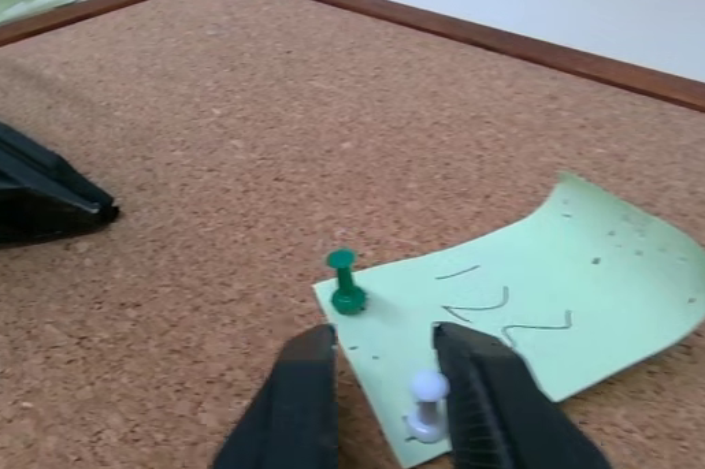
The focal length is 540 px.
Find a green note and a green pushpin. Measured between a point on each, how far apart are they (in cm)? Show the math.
Green note: pixel (522, 315), depth ~ 11.9 cm
Green pushpin: pixel (344, 280), depth ~ 11.8 cm
Difference across the image ~ 4.0 cm
Depth difference = 11.9 - 11.8 = 0.1 cm
Straight-line distance = sqrt(difference across the image**2 + depth difference**2) = sqrt(4.0**2 + 0.1**2) = 4.0 cm
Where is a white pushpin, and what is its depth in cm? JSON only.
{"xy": [425, 404], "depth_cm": 9.3}
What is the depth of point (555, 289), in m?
0.124
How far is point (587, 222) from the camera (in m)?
0.136
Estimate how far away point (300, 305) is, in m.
0.124
